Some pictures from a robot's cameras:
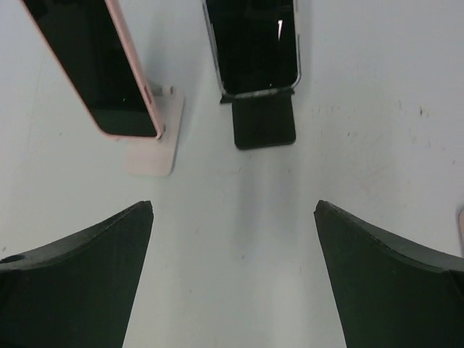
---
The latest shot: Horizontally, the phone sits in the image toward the left.
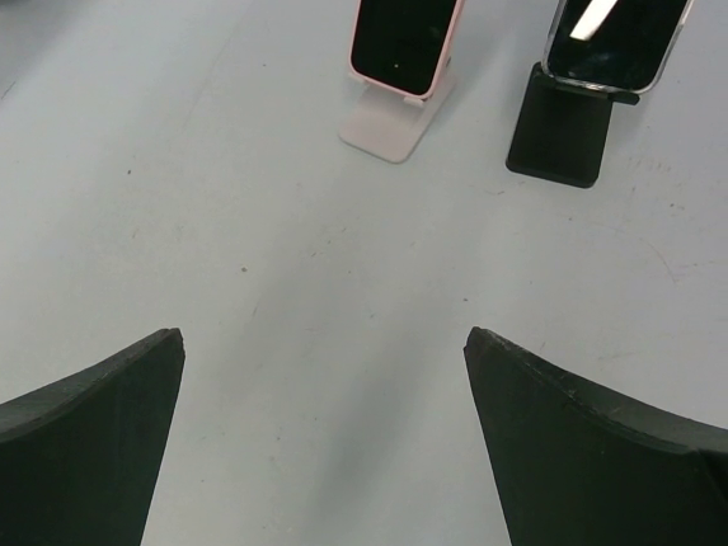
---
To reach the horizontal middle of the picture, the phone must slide left.
